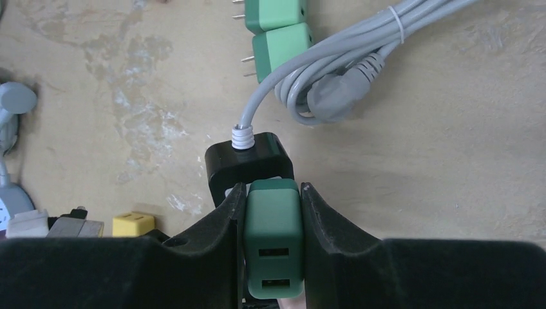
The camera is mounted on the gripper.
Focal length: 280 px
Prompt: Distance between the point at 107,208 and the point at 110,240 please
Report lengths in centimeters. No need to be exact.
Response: Approximately 36 cm.

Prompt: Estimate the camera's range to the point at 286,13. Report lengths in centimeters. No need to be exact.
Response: 21 cm or so.

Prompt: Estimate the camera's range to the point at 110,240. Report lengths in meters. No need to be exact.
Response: The point at 110,240 sits about 0.03 m away.

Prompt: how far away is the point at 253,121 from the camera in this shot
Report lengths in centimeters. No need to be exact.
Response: 26 cm, roughly.

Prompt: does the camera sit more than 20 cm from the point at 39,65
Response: Yes.

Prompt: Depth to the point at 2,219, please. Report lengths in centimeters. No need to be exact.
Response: 37 cm, roughly.

